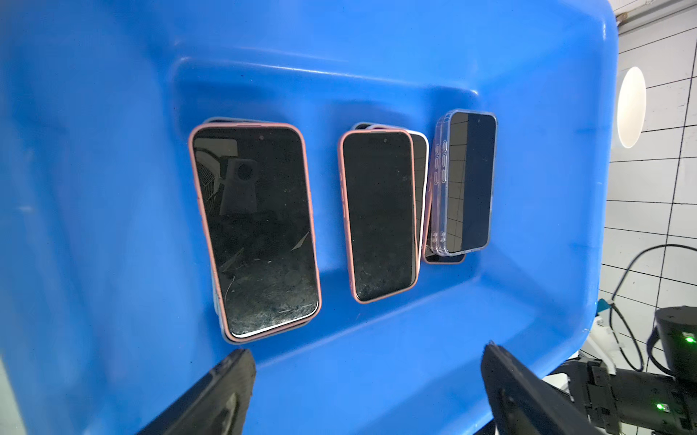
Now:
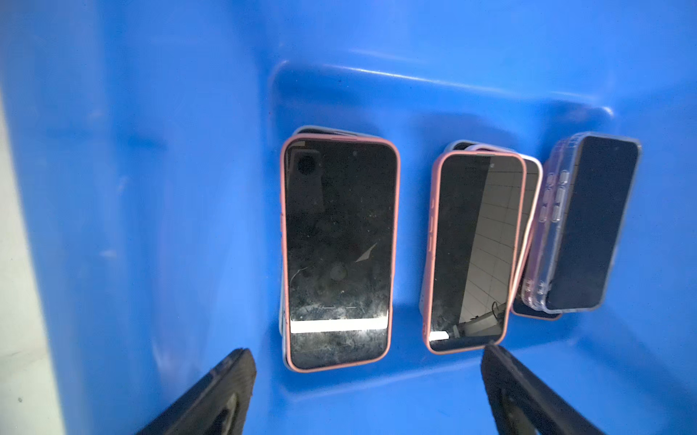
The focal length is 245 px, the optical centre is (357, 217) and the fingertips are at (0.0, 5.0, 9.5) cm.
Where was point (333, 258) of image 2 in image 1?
[256, 233]
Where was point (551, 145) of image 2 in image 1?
[435, 122]
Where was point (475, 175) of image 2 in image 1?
[372, 150]
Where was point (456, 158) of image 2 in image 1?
[354, 136]
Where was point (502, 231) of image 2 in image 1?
[402, 194]
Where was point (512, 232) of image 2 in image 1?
[410, 195]
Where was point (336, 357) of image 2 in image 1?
[273, 322]
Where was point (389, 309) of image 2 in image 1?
[315, 271]
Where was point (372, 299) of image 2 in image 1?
[299, 265]
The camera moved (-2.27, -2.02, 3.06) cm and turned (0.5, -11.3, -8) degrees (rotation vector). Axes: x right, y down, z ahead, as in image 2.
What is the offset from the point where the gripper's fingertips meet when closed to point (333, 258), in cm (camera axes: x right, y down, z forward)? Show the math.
In image 1: (256, 233)
Lens distortion: small
With the camera's turn undone = (256, 233) rotated by (-0.5, 11.3, 8) degrees = (307, 224)
Shift in y = 224 − 258 = -34 px
Pixels from centre = 224 − 217 = 7 px
Depth = (focal length × move down − pixels from centre × move ahead) ÷ shift = (245 × (-2.02) − 7 × 3.06) ÷ (-34) = (-494.9 − 21.42) ÷ (-34) = -516.32 ÷ (-34) = 15.2 cm
Right of the camera = (x − centre x) × depth ÷ focal length = (333 − 357) × 15.2 ÷ 245 = -1.5 cm
Down from the camera = (y − centre y) × depth ÷ focal length = (258 − 217) × 15.2 ÷ 245 = 2.5 cm
Offset = (right, down, depth) − fingertips = (-1.5, 2.5, 15.2) − (0.0, 5.0, 9.5) = (-1.5, -2.5, 5.7) cm
Between the fingers? no
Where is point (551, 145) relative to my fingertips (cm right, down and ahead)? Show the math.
In image 1: (435, 122)
Lens distortion: small
With the camera's turn undone = (435, 122) rotated by (-0.5, 11.3, 8) degrees = (506, 132)
Shift in x = 506 − 551 = -45 px
Pixels from centre = 506 − 357 = 149 px
Depth = (focal length × move right − pixels from centre × move ahead) ÷ shift = (245 × (-2.27) − 149 × 3.06) ÷ (-45) = (-556.15 − 455.94) ÷ (-45) = -1012.09 ÷ (-45) = 22.5 cm
Right of the camera ≈ 17.9 cm
Down from the camera ≈ -6.2 cm
Offset = (right, down, depth) − fingertips = (17.9, -6.2, 22.5) − (0.0, 5.0, 9.5) = (17.9, -11.2, 13.0) cm
Between the fingers? no
